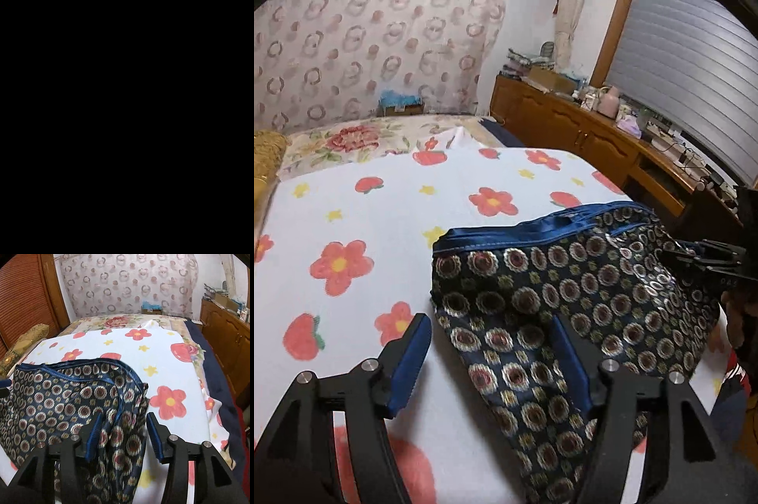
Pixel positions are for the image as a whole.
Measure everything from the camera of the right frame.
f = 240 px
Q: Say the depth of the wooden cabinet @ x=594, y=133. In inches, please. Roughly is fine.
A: About 50 in from the camera.
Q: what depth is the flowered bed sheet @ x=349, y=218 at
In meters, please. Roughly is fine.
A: About 0.19 m.
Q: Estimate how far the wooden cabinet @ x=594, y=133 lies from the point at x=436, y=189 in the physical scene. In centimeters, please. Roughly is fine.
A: Around 138 cm, point to point.
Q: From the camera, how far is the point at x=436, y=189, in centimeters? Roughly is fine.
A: The point at x=436, y=189 sits about 25 cm away.
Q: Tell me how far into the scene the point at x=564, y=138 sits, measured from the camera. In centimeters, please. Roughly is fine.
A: 148 cm or so.
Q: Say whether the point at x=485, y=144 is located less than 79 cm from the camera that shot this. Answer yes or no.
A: no
